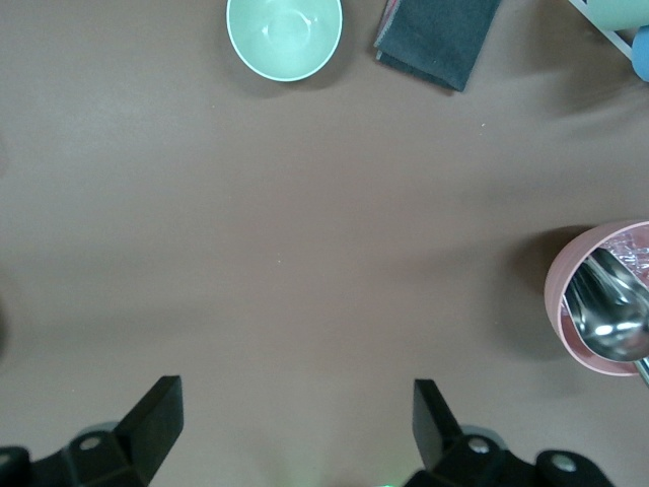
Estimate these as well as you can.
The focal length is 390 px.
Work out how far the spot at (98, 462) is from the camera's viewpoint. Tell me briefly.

That's 3.9 inches.

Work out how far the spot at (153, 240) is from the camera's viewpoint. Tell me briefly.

That's 20.4 inches.

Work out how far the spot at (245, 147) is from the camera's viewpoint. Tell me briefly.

That's 19.2 inches.

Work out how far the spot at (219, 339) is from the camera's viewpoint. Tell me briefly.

That's 21.9 inches.

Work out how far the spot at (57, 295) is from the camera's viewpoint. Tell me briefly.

That's 21.1 inches.

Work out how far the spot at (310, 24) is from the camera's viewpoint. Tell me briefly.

That's 17.6 inches.

